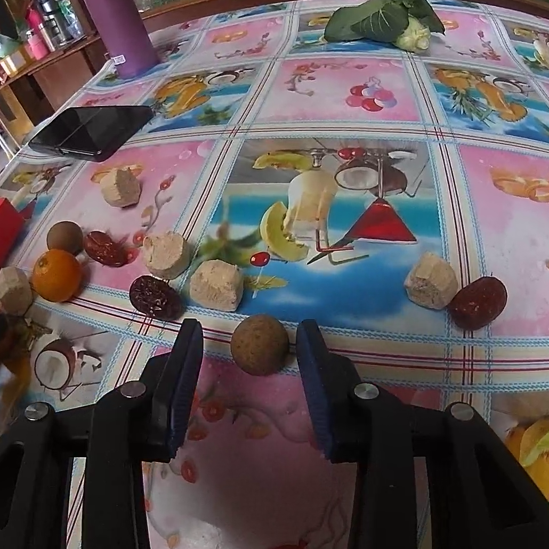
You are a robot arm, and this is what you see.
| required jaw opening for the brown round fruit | 2 centimeters |
